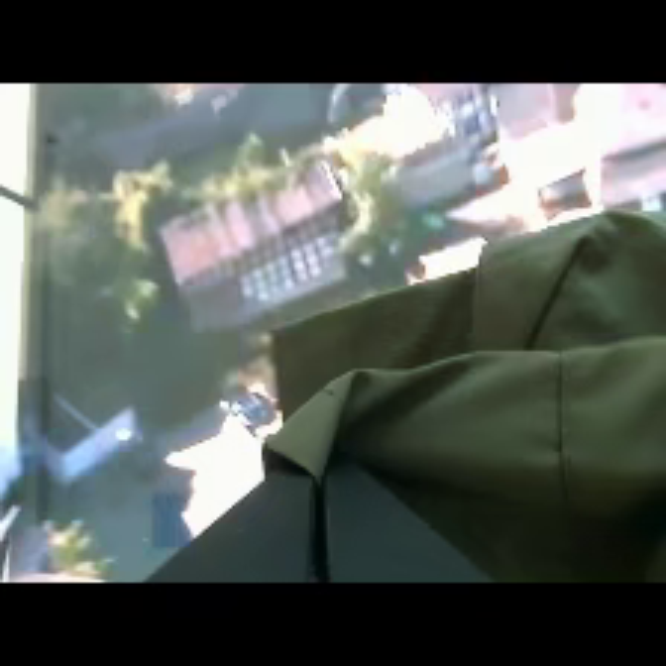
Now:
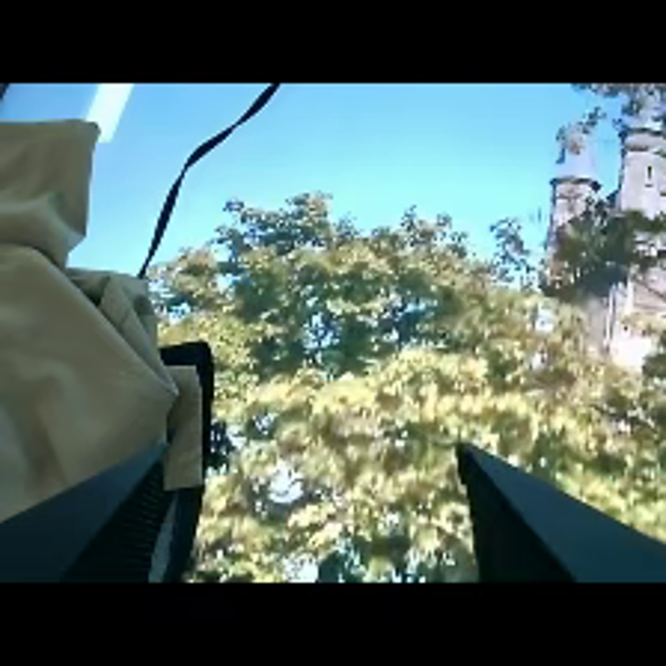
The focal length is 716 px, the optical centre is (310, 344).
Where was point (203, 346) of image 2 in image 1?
out of view
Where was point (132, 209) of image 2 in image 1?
out of view
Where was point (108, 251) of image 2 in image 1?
out of view
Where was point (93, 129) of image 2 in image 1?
out of view
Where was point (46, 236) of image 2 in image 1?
out of view
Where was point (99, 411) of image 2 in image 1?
out of view
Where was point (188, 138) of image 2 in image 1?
out of view
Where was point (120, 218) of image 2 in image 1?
out of view
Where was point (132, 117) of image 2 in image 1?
out of view
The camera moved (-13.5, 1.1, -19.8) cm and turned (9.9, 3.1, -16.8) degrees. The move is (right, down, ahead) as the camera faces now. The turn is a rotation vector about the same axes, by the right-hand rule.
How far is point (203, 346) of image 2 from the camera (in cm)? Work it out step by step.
Same point in image 1: out of view, so can't triangulate
Estimated depth: about 55.5 cm
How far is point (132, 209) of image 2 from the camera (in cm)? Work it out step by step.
Same point in image 1: out of view, so can't triangulate
Estimated depth: about 64.3 cm
